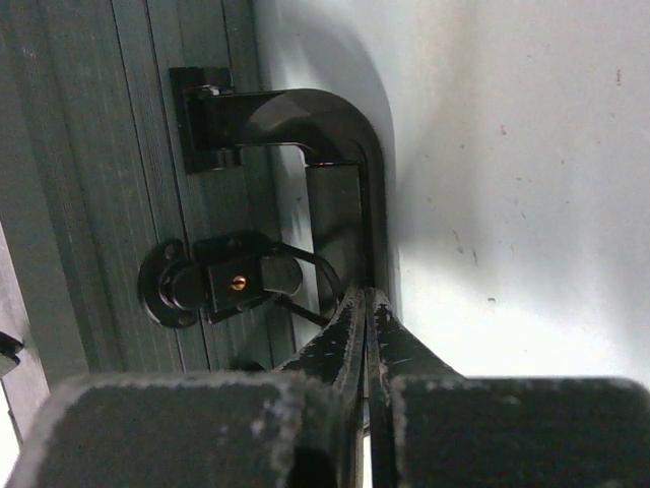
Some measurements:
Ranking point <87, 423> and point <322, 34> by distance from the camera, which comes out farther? point <322, 34>
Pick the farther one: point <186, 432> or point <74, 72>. point <74, 72>
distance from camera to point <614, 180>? 10.0 centimeters
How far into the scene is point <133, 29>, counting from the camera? 14.6 centimeters
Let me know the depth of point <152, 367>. 16.3 centimeters
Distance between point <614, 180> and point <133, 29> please 15.0 centimeters
